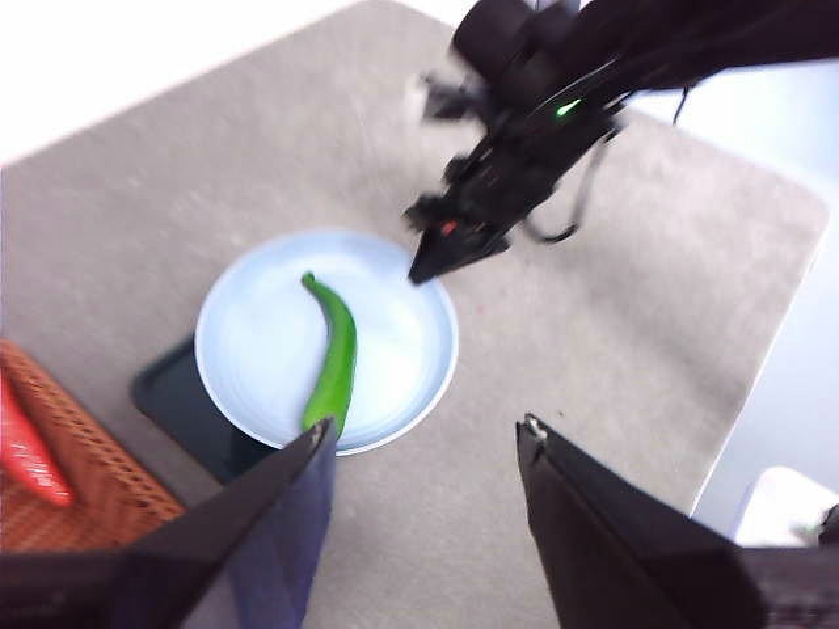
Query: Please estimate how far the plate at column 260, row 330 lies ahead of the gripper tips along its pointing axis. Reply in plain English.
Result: It's 38.4 centimetres.
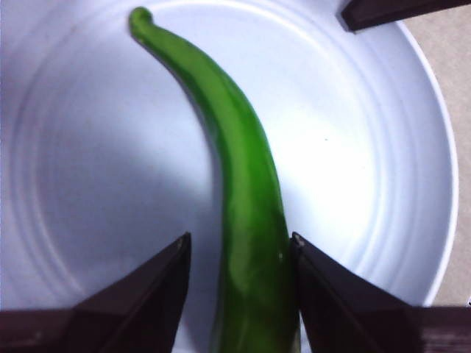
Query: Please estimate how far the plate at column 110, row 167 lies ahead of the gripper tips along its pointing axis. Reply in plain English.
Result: It's 3.6 centimetres.
